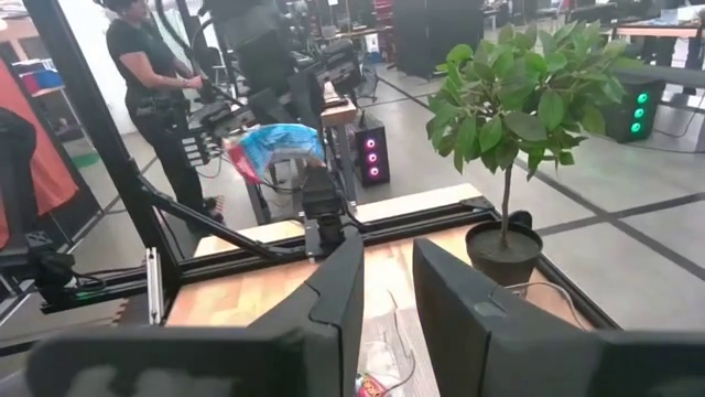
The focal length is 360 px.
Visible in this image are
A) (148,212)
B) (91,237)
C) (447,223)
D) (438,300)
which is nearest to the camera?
(438,300)

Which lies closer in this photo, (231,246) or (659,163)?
(231,246)

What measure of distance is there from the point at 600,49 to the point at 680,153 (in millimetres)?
3422

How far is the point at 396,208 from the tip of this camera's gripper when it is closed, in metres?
0.821

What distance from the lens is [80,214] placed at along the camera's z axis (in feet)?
10.875

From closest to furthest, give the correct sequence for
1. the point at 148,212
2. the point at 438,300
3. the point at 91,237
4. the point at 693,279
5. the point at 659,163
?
the point at 438,300 < the point at 148,212 < the point at 693,279 < the point at 659,163 < the point at 91,237

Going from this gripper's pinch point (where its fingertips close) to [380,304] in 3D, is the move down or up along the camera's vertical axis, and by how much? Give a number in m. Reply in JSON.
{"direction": "down", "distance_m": 0.178}

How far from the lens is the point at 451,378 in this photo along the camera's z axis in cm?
7.5

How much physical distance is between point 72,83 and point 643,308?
2.157 m

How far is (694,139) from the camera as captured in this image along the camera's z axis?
293.5 centimetres

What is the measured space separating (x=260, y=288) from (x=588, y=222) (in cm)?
222.7

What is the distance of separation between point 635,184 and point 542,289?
2.540m

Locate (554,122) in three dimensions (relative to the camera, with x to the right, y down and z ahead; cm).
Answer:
(22.1, -8.1, 37.3)

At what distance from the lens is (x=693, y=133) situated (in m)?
2.974

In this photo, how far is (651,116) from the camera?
9.727 feet

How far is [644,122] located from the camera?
299.1 centimetres

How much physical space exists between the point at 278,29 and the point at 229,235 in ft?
1.683

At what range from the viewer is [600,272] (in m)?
1.791

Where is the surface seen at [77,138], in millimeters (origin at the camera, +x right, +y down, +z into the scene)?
(-2867, -639, 3684)

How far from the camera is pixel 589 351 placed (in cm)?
3.9

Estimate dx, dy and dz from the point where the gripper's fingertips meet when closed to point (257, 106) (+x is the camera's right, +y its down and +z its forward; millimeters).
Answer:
(-111, -120, 278)

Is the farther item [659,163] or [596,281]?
[659,163]

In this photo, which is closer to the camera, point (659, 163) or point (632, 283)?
point (632, 283)

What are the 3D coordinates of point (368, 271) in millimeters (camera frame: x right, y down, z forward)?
(42, 154, 740)

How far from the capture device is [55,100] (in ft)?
11.144

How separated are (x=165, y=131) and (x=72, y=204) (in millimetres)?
1888

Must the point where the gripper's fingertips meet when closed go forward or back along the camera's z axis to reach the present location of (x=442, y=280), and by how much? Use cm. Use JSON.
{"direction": "back", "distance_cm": 3.1}
